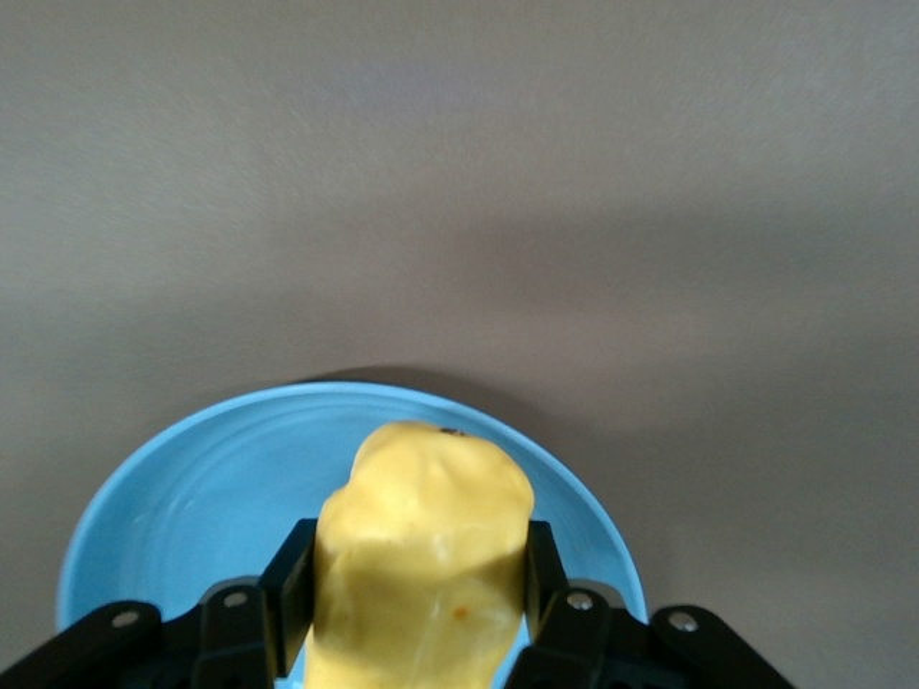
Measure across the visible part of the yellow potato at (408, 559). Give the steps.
Physical span ≈ 5.1 cm
Opposite edges: (316, 551), (521, 569)
Span in the image = sqrt((521 - 316)^2 + (569 - 551)^2) = 206 px
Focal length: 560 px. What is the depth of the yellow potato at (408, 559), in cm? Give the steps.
Distance from the camera = focal length * physical span / span in the image = 560 * 5.1 / 206 = 13.9 cm
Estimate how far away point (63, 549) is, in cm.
20.8
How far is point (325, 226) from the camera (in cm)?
17.7
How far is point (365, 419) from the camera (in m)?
0.179
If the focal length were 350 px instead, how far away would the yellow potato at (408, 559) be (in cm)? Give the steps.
Distance from the camera = focal length * physical span / span in the image = 350 * 5.1 / 206 = 8.7 cm
